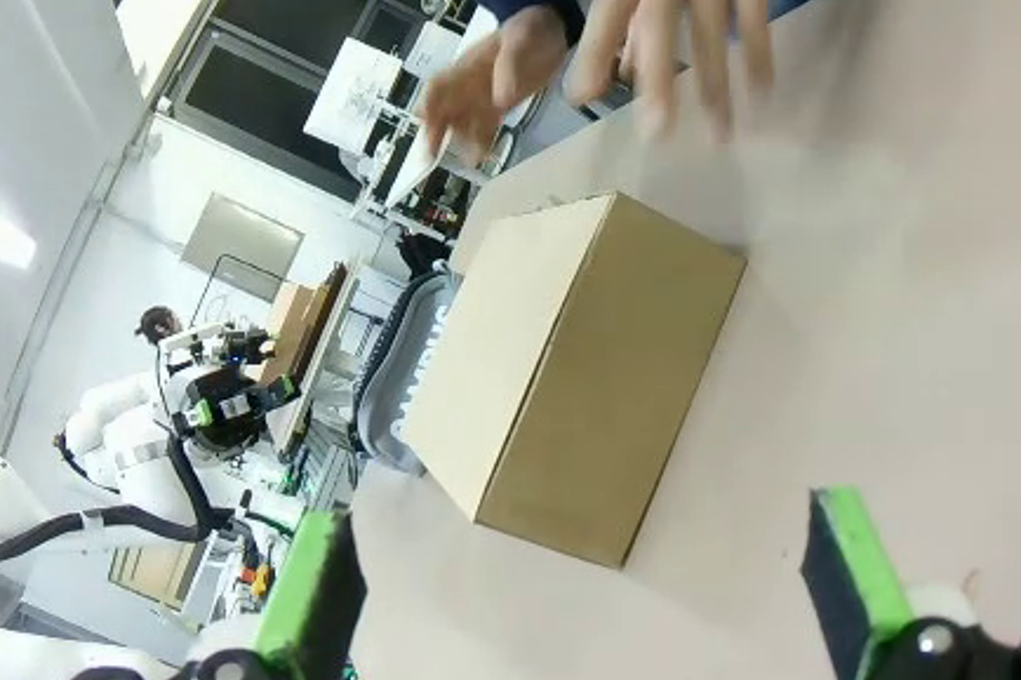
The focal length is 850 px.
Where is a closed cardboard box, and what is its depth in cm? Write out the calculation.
Position in the image: (577, 370)
Opposite edges: (496, 531), (632, 201)
Size in the image = √((632 - 496)² + (531 - 201)²) = 357 px
Real size ≈ 18.7 cm
Depth = focal length × real size / size in the image = 850 × 18.7 / 357 = 44.5 cm
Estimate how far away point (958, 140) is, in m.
0.328
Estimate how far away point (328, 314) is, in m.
2.355
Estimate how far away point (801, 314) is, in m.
0.386
